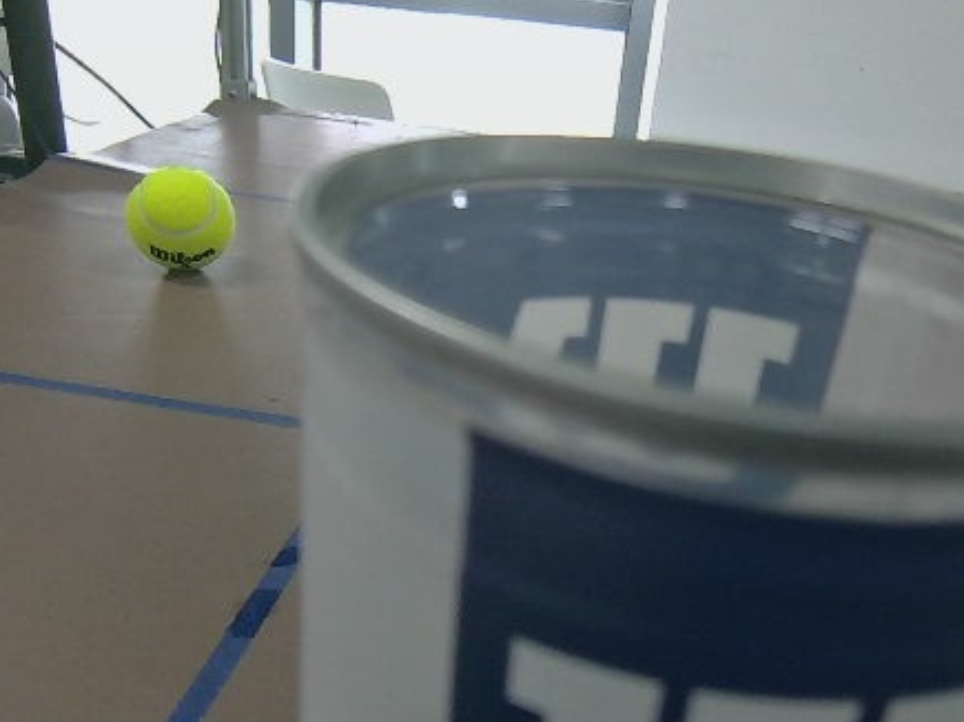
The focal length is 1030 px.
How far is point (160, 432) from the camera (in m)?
0.491
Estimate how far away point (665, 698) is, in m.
0.137
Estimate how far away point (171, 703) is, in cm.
33.4
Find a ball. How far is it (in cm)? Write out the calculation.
Position in the image: (180, 215)
Opposite edges: (143, 254), (215, 182)
Size in the image = √((215 − 143)² + (254 − 182)²) = 102 px
Actual size ≈ 6.6 cm
Depth = focal length × actual size / size in the image = 1030 × 6.6 / 102 = 66.6 cm
